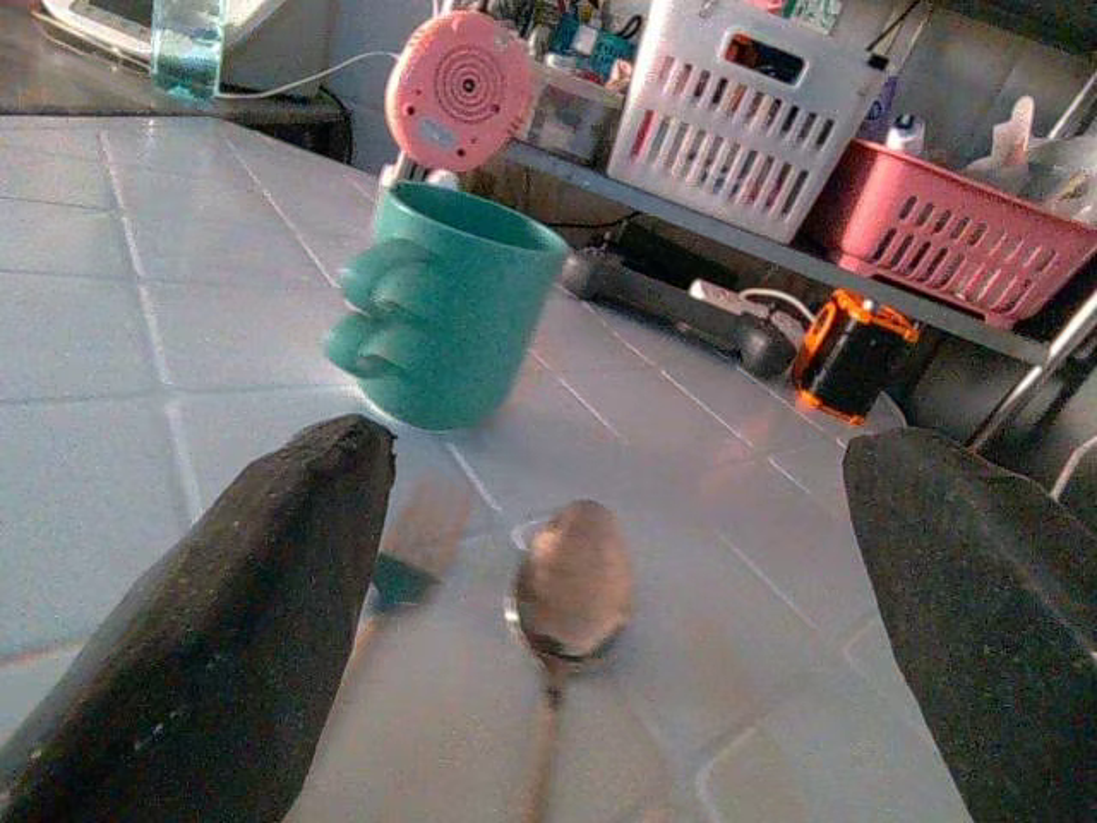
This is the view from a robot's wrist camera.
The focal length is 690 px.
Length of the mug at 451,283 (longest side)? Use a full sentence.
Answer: The estimate for the length of the mug at 451,283 is 11.2 cm.
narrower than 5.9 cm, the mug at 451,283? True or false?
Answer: false
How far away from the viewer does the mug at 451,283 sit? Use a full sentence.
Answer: The image puts the mug at 451,283 at a depth of 26.9 cm.
